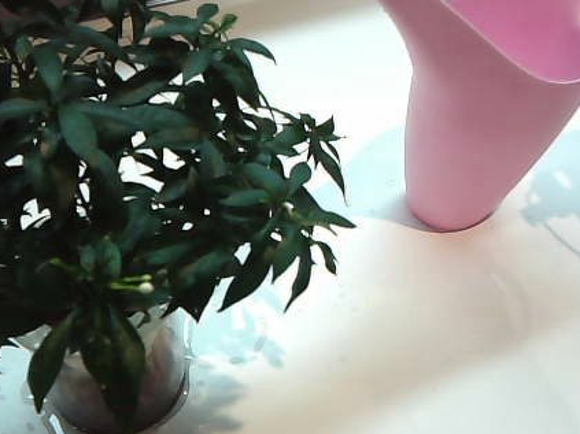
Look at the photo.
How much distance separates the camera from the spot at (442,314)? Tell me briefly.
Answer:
Somewhere near 52.9 cm.
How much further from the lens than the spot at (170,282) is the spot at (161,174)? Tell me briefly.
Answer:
The spot at (161,174) is 3.9 cm farther back.
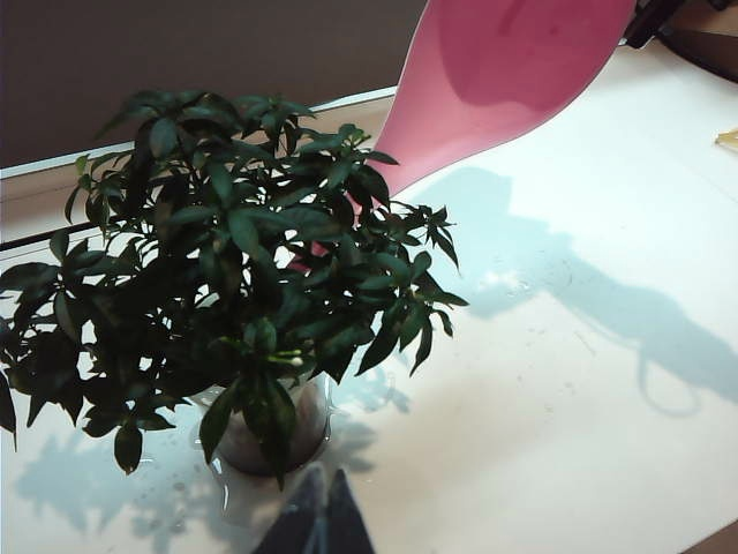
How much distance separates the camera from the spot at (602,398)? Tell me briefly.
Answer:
Somewhere near 50.7 cm.
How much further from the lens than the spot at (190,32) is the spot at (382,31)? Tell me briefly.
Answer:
The spot at (382,31) is 10.6 cm farther back.
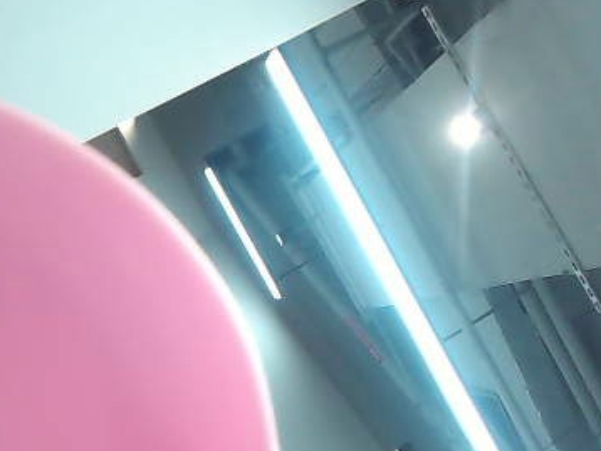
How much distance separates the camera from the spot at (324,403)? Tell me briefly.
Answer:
Somewhere near 507.5 cm.
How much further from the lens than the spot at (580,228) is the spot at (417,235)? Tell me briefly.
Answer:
The spot at (417,235) is 111.0 cm farther back.
